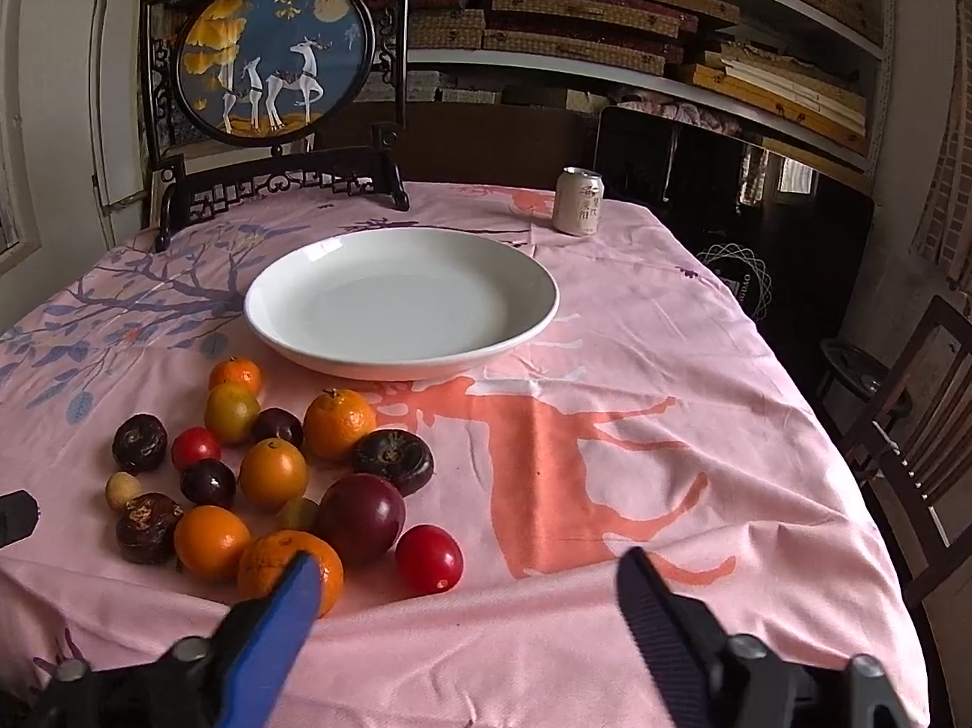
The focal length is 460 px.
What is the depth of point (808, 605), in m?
0.183
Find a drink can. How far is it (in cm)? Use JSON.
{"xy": [578, 189], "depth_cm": 53.7}
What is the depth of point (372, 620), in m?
0.177
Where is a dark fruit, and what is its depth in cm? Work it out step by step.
Pixel: (399, 456)
Opposite edges: (360, 439), (431, 476)
Span in pixels = sqrt((431 - 360)**2 + (476 - 439)**2) = 80 px
Actual span ~ 4.2 cm
Distance = focal length * actual span / span in pixels = 460 * 4.2 / 80 = 24.1 cm
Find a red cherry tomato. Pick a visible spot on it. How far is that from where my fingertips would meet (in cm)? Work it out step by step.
Where the fingertips would meet: pixel (473, 561), depth ~ 12.9 cm
Red cherry tomato: pixel (428, 552), depth ~ 19.0 cm
Ahead = object depth - fingertip depth = 19.0 - 12.9 = 6.1 cm
Right of the fingertips ~ -1.9 cm
Down from the fingertips ~ 1.3 cm
Distance = sqrt(ahead**2 + right**2 + down**2) = sqrt(6.1**2 + (-1.9)**2 + 1.3**2) = 6.5 cm
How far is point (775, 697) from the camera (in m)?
0.054
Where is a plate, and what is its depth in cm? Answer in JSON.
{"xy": [382, 304], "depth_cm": 37.9}
